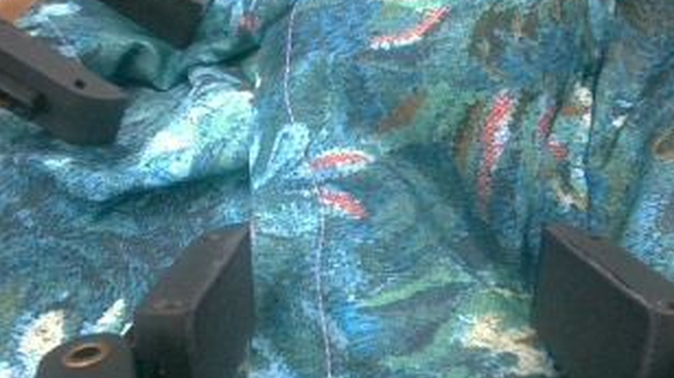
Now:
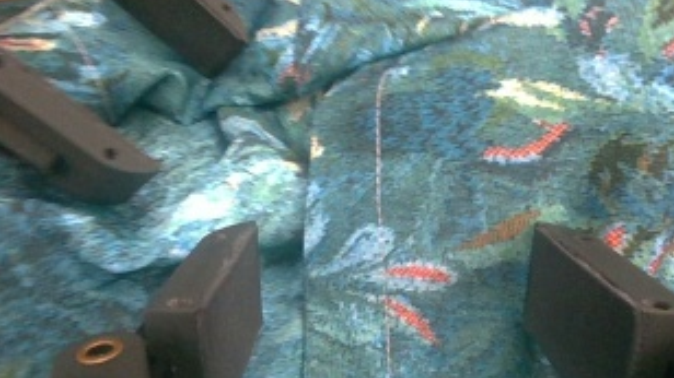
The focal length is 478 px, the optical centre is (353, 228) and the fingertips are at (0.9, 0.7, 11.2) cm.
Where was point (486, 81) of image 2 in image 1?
out of view
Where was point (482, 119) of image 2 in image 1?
[372, 17]
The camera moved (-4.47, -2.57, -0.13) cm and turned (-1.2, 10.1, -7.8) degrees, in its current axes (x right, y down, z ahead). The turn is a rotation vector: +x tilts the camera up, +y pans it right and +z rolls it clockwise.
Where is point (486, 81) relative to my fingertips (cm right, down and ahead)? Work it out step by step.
Same point in image 1: out of view, so can't triangulate
Estimated depth ≈ 12.4 cm
Right of the camera = (x - centre x) · depth / focal length = (486 - 353) · 12.4 / 478 = 3.5 cm
Down from the camera = (y - centre y) · depth / focal length = (81 - 228) · 12.4 / 478 = -3.8 cm
From the fingertips = (right, down, depth) - fingertips = (3.5, -3.8, 12.4) - (0.9, 0.7, 11.2) = (2.6, -4.5, 1.2) cm
Between the fingers? no
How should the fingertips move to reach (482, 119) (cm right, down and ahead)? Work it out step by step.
Same point in image 1: (372, 17)
Lens distortion: small
Without the rotation = (372, 17) rotated by (1.2, -10.1, 7.8) degrees = (317, 3)
Shift in x = 317 - 482 = -165 px
Pixels from centre = 317 - 353 = -36 px
Depth = (focal length · move right - pixels from centre · move ahead) / shift = (478 · (-4.47) - (-36) · (-0.13)) / (-165) = (-2136.66 - 4.68) / (-165) = -2141.34 / (-165) = 13.0 cm
Right of the camera = (x - centre x) · depth / focal length = (482 - 353) · 13.0 / 478 = 3.5 cm
Down from the camera = (y - centre y) · depth / focal length = (119 - 228) · 13.0 / 478 = -3.0 cm
From the fingertips = (right, down, depth) - fingertips = (3.5, -3.0, 13.0) - (0.9, 0.7, 11.2) = (2.6, -3.7, 1.8) cm
Between the fingers? no
